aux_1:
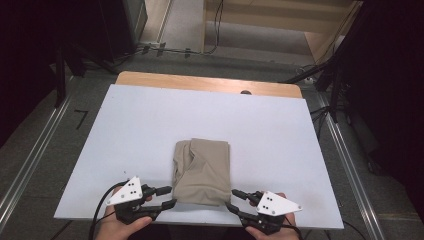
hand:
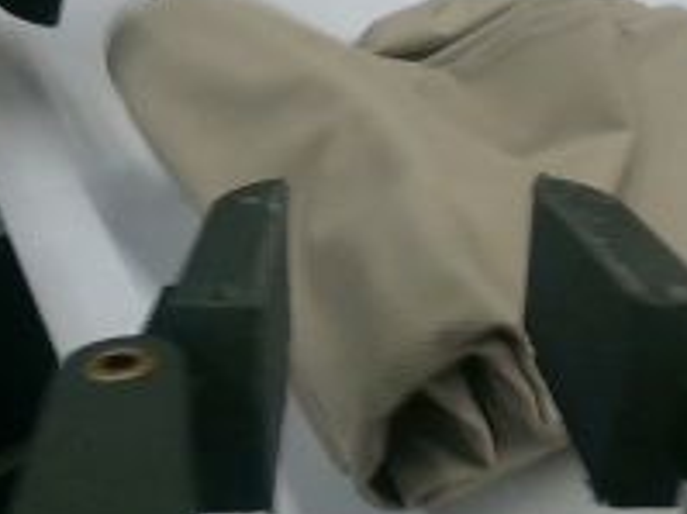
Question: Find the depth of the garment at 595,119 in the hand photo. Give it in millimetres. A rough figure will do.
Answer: Somewhere near 244 mm.

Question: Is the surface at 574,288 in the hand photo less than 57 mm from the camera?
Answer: No.

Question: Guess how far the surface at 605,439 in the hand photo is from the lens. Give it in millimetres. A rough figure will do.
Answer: About 77 mm from the camera.

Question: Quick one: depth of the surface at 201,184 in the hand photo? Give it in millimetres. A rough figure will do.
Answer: 192 mm, roughly.

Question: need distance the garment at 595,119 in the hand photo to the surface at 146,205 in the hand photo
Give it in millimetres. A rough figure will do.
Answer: Roughly 150 mm in a straight line.

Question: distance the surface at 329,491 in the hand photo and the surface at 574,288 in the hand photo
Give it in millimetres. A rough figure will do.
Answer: They're about 100 mm apart.

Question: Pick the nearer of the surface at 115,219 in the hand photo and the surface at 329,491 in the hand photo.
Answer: The closer one is the surface at 329,491 in the hand photo.

